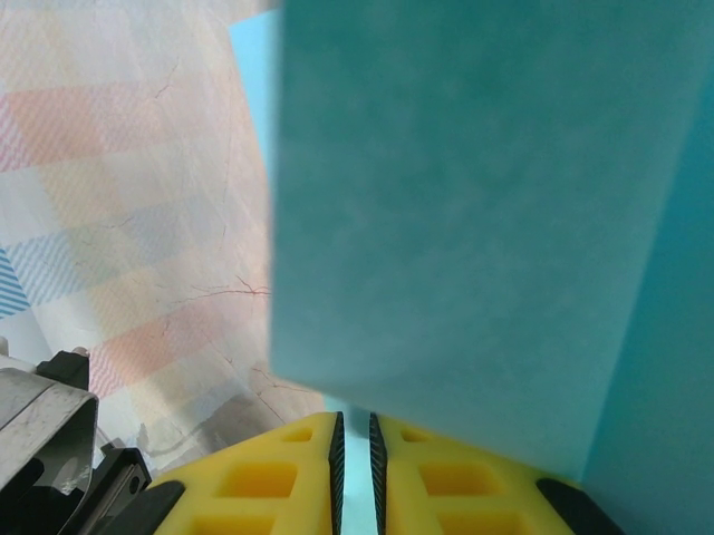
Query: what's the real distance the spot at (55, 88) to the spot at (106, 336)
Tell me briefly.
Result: I'd say 15.4 centimeters.
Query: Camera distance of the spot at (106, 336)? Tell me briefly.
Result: Maybe 26.4 centimeters.
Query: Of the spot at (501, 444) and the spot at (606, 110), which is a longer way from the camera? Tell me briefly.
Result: The spot at (501, 444), I'd say.
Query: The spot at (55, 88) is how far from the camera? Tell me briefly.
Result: Depth: 16.1 centimeters.
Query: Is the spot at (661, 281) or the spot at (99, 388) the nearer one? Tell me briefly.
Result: The spot at (661, 281) is closer to the camera.
